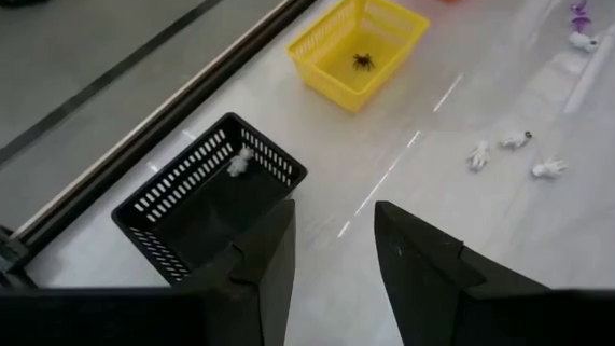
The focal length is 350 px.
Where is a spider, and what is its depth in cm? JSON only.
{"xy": [362, 60], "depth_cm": 46.9}
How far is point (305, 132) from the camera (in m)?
0.42
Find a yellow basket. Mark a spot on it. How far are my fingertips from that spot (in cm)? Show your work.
Where the fingertips would meet: pixel (337, 217), depth ≈ 11.0 cm
Yellow basket: pixel (369, 27), depth ≈ 48.6 cm
Ahead = object depth - fingertip depth = 48.6 - 11.0 = 37.6 cm
Right of the fingertips ≈ 8.1 cm
Down from the fingertips ≈ -19.8 cm
Total distance = sqrt(ahead^2 + right^2 + down^2) = sqrt(37.6^2 + 8.1^2 + (-19.8)^2) = 43.3 cm
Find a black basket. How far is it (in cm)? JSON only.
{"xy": [197, 206], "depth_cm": 37.6}
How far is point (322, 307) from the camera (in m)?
0.33
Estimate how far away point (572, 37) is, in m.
0.48
